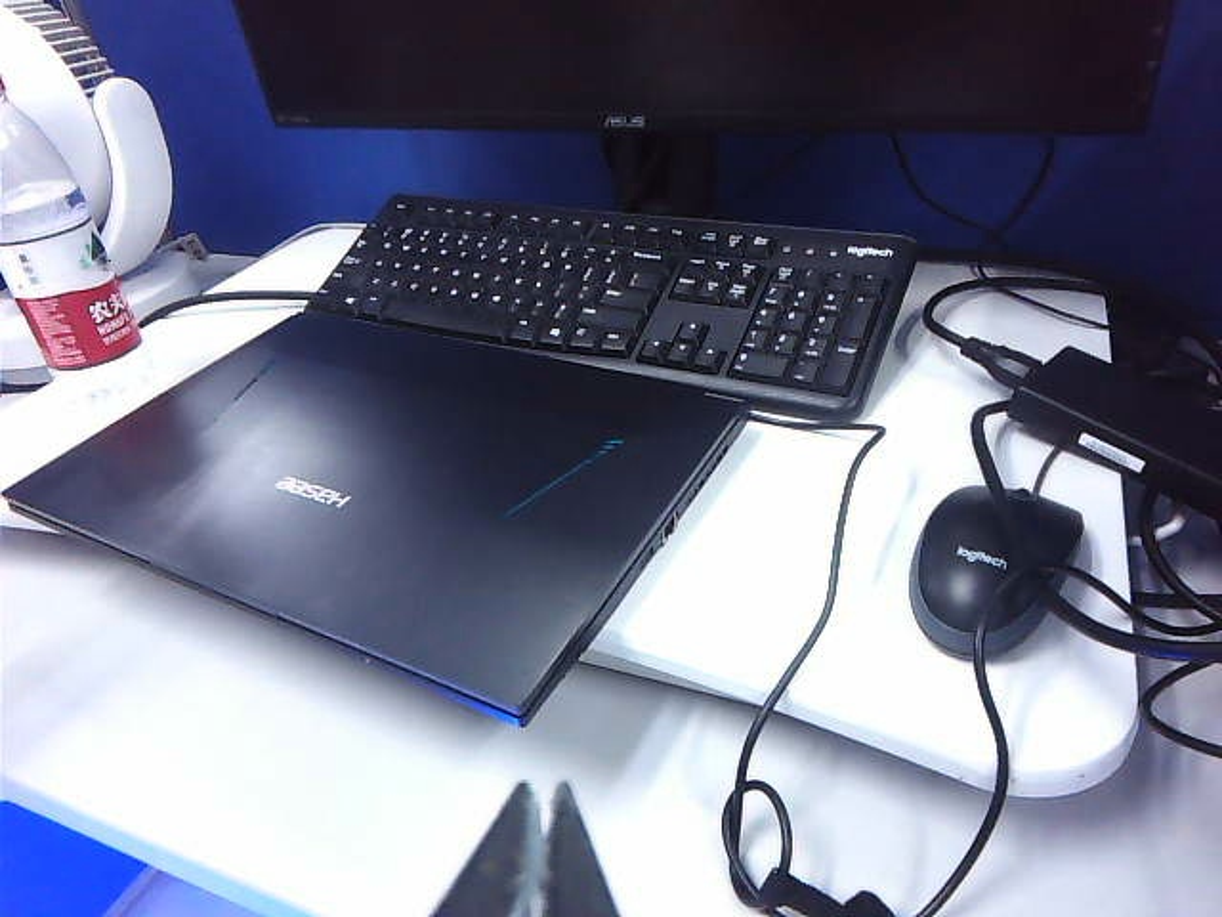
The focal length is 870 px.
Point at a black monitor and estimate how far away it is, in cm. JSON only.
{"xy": [631, 67], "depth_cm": 56.2}
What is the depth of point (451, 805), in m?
0.378
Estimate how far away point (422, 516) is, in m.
0.436
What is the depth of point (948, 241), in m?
0.703
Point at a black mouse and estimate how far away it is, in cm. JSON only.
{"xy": [961, 562], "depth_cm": 36.5}
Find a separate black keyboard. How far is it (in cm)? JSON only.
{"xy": [774, 316], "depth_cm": 55.8}
